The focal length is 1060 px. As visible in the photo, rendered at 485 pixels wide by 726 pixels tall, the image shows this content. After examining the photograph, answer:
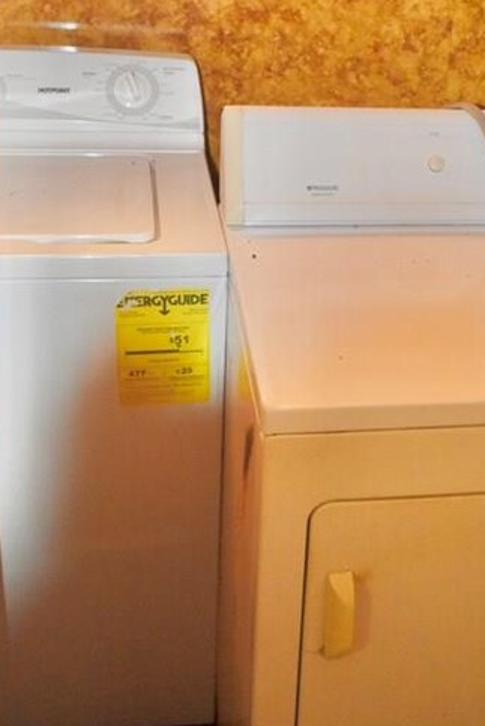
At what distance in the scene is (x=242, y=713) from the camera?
1.54m

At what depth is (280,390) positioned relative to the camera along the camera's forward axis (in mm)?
1244

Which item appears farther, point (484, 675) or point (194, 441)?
point (194, 441)

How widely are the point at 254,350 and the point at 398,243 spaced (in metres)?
0.46

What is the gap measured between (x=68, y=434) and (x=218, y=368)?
0.81 feet

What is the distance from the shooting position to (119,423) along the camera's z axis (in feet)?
5.41

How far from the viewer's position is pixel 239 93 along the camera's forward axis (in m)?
2.25

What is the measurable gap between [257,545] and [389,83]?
131 centimetres

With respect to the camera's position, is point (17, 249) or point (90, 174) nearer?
point (17, 249)

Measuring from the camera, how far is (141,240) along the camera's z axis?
1.58 metres

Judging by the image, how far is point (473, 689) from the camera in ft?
4.71

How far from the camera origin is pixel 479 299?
4.94 ft

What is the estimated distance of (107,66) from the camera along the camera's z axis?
6.58ft

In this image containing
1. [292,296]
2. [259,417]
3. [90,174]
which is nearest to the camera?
[259,417]

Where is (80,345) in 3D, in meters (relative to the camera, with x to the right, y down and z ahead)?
(-0.24, -0.03, 1.58)

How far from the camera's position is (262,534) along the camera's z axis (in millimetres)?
1282

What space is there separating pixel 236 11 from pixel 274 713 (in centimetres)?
140

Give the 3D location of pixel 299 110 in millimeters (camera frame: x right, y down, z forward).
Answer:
(94, -422, 1736)

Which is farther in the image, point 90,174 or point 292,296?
point 90,174

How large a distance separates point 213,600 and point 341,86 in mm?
1116

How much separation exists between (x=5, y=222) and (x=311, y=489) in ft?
2.21

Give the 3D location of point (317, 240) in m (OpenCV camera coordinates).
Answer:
(0.12, -0.19, 1.67)

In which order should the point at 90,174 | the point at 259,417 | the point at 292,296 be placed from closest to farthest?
the point at 259,417
the point at 292,296
the point at 90,174
